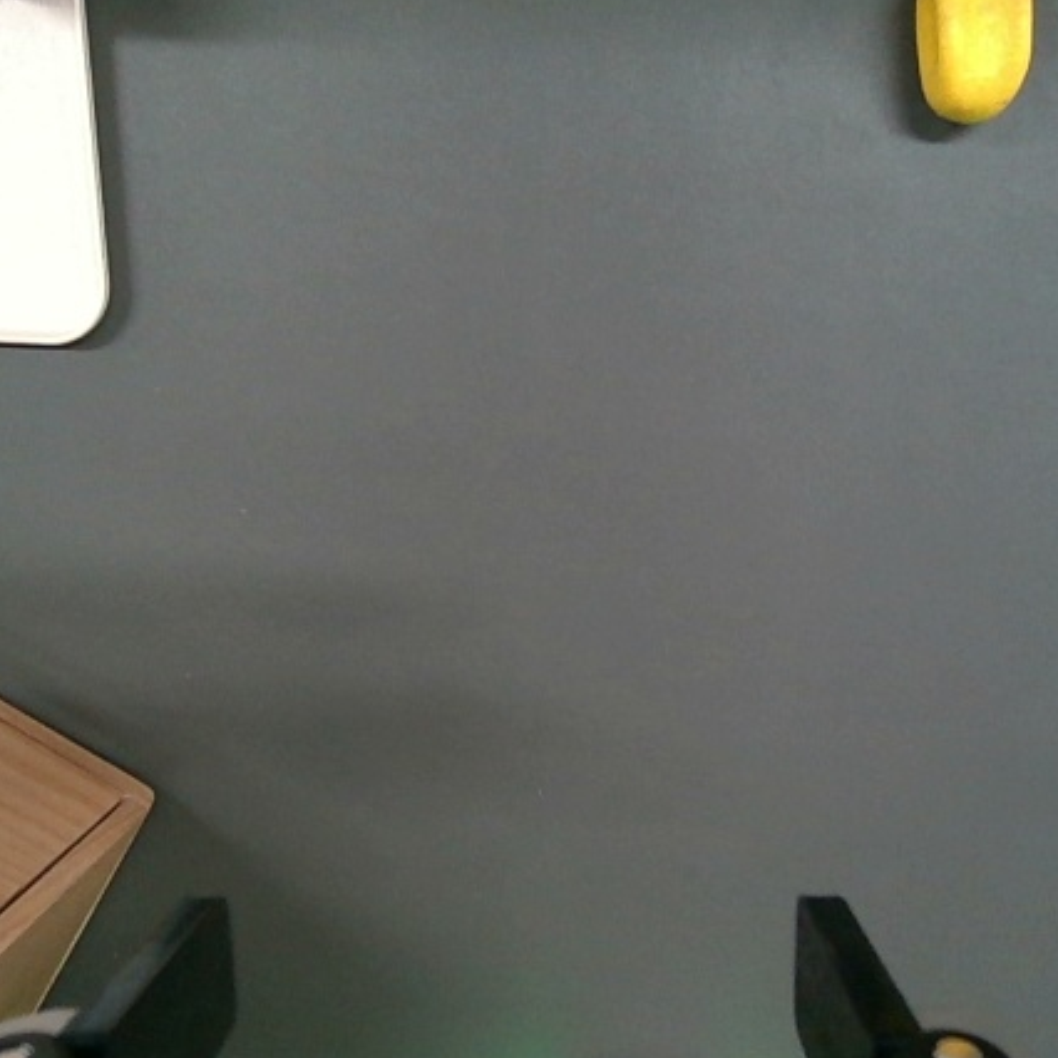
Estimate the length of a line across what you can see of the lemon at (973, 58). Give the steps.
Physical size ≈ 4.9 cm
Edge pixels: (917, 58), (1031, 58)
Size in pixels = 1031 − 917 = 114 px
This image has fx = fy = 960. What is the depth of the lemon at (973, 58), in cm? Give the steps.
Distance from the camera = focal length × physical size / size in pixels = 960 × 4.9 / 114 = 41.3 cm
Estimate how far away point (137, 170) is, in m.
0.50
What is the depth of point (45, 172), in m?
0.50
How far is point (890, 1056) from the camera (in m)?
0.10
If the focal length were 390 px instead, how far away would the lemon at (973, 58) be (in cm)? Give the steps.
Distance from the camera = focal length × physical size / size in pixels = 390 × 4.9 / 114 = 16.8 cm
